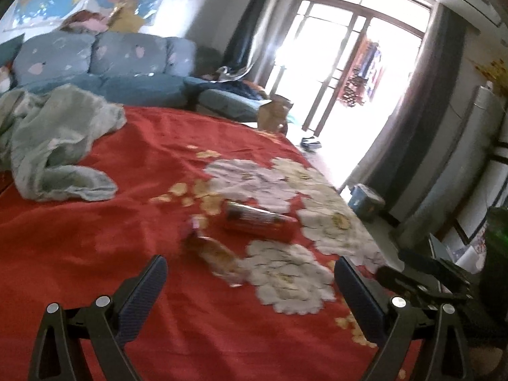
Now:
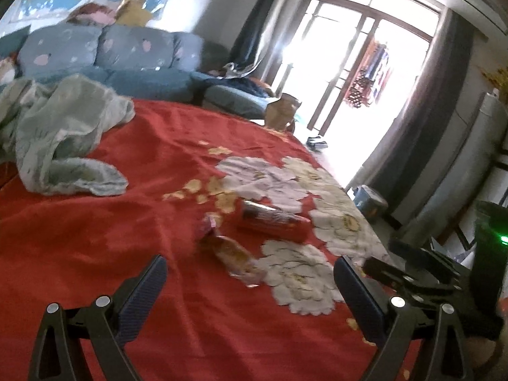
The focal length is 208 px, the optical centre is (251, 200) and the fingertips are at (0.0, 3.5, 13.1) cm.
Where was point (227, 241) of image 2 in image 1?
[210, 241]
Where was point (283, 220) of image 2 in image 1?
[268, 220]
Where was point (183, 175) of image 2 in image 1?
[170, 179]
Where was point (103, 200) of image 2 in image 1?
[93, 205]
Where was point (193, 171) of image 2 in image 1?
[179, 175]
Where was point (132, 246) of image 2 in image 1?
[120, 248]
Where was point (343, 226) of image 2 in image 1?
[332, 224]
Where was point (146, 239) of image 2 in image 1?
[132, 241]
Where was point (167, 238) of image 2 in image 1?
[153, 240]
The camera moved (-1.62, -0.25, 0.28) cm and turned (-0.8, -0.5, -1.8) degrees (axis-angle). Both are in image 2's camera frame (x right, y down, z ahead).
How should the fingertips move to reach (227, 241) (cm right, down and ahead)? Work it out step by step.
Same point in image 1: (210, 241)
Lens distortion: small
Without the rotation = (210, 241) rotated by (0.8, 0.5, 1.8) degrees = (211, 237)
Parallax in x = 211 - 227 = -16 px
Pixels from centre = 211 - 251 = -40 px
Depth = (focal length × move right - pixels from centre × move ahead) / parallax = (208 × (-1.62) - (-40) × 0.28) / (-16) = (-336.96 - (-11.2)) / (-16) = -325.76 / (-16) = 20.4 cm
Right of the camera = (x - centre x) × depth / focal length = (227 - 251) × 20.4 / 208 = -2.4 cm
Down from the camera = (y - centre y) × depth / focal length = (241 - 200) × 20.4 / 208 = 4.0 cm
Offset = (right, down, depth) - fingertips = (-2.4, 4.0, 20.4) - (0.0, 3.5, 13.1) = (-2.4, 0.5, 7.3) cm
Is that point where the fingertips would close? no
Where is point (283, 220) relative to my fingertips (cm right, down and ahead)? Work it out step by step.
Same point in image 1: (268, 220)
Lens distortion: small
Without the rotation = (268, 220) rotated by (0.8, 0.5, 1.8) degrees = (269, 218)
Parallax in x = 269 - 283 = -14 px
Pixels from centre = 269 - 251 = 18 px
Depth = (focal length × move right - pixels from centre × move ahead) / parallax = (208 × (-1.62) - 18 × 0.28) / (-14) = (-336.96 - 5.04) / (-14) = -342 / (-14) = 24.4 cm
Right of the camera = (x - centre x) × depth / focal length = (283 - 251) × 24.4 / 208 = 3.8 cm
Down from the camera = (y - centre y) × depth / focal length = (220 - 200) × 24.4 / 208 = 2.3 cm
Offset = (right, down, depth) - fingertips = (3.8, 2.3, 24.4) - (0.0, 3.5, 13.1) = (3.8, -1.2, 11.3) cm
Is that point where the fingertips would close? no
